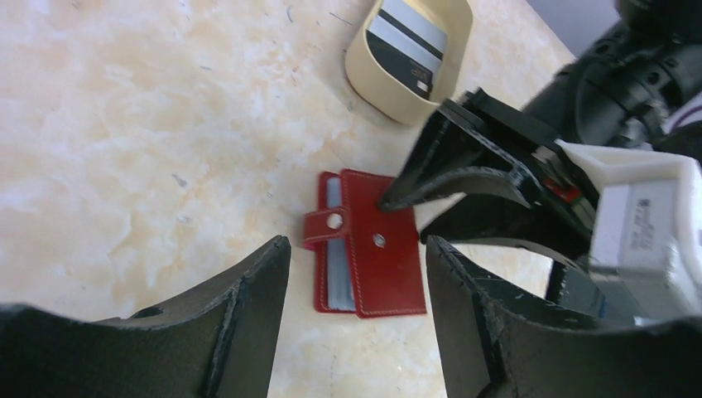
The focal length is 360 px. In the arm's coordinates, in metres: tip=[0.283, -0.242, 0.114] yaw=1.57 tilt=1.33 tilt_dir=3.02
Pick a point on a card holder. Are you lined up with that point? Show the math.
Card holder: at (378, 235)
Spot straight below the gripper: (290, 288)
Offset right in the image ~ 0.052 m
Offset up in the image ~ 0.035 m
Image right, in the arm's axes = (cos(yaw), sin(yaw)) = (cos(1.57), sin(1.57)) = (0.001, 1.000)
Image up, in the arm's axes = (-sin(yaw), cos(yaw)) = (-1.000, 0.001)
Move = offset right * image right + offset up * image up = 0.052 * (0.001, 1.000) + 0.035 * (-1.000, 0.001) = (-0.035, 0.052) m
New position = tip + move = (0.283, -0.242) + (-0.035, 0.052) = (0.248, -0.190) m
Distance to move = sqrt((-0.035)**2 + 0.052**2) = 0.063 m
Lined up (within 0.02 m)? 0.063 >= 0.02, so no
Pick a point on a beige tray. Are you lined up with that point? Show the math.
Beige tray: at (378, 87)
Spot straight below the gripper: (290, 288)
Offset right in the image ~ 0.055 m
Offset up in the image ~ 0.166 m
Image right, in the arm's axes = (cos(yaw), sin(yaw)) = (cos(1.57), sin(1.57)) = (0.001, 1.000)
Image up, in the arm's axes = (-sin(yaw), cos(yaw)) = (-1.000, 0.001)
Move = offset right * image right + offset up * image up = 0.055 * (0.001, 1.000) + 0.166 * (-1.000, 0.001) = (-0.166, 0.055) m
New position = tip + move = (0.283, -0.242) + (-0.166, 0.055) = (0.117, -0.187) m
Distance to move = sqrt((-0.166)**2 + 0.055**2) = 0.175 m
Lined up (within 0.02 m)? 0.175 >= 0.02, so no
